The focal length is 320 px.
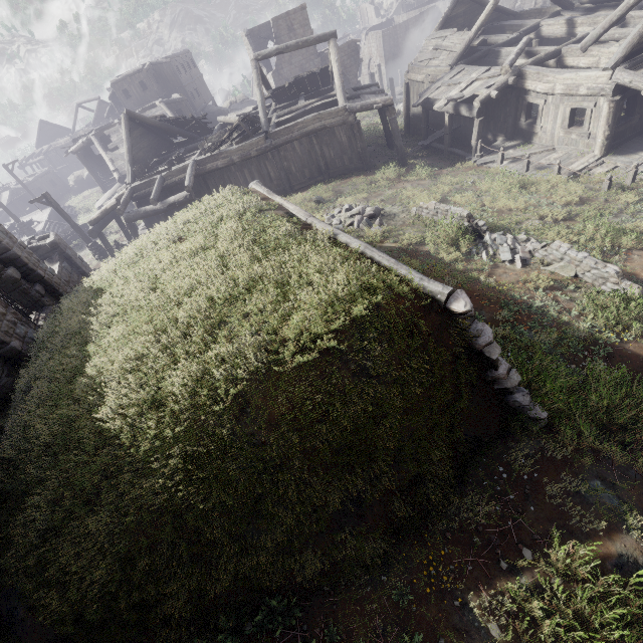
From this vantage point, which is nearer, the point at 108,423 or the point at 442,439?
the point at 108,423

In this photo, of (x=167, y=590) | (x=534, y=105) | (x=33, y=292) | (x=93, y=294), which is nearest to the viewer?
(x=167, y=590)

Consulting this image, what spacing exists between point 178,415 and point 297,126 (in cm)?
1806

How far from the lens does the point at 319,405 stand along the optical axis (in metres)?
4.16

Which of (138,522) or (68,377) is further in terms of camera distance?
(68,377)

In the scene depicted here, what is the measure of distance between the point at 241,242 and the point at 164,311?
1.95 metres

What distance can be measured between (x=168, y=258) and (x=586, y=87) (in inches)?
697

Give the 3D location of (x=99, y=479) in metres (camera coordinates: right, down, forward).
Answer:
(-2.73, 1.95, 3.96)

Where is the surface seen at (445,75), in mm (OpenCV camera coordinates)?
(7266, -14386, 18828)

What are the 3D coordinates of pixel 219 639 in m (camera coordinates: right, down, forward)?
(-1.23, 3.83, 3.88)

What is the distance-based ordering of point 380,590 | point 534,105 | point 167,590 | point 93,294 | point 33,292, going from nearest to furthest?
point 167,590
point 380,590
point 93,294
point 33,292
point 534,105

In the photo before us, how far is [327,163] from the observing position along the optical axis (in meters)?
19.0

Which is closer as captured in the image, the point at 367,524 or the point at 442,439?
the point at 367,524

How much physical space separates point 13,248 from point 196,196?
10357 millimetres

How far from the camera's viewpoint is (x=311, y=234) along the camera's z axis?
6215mm

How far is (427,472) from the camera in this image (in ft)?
15.4

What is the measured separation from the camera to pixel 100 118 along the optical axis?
4838cm

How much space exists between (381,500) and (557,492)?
2.67 metres

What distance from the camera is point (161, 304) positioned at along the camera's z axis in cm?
563

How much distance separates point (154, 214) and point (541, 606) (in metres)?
21.3

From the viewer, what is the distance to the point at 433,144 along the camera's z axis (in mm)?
20203

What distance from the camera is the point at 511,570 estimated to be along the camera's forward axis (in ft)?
13.8

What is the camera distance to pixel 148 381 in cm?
463
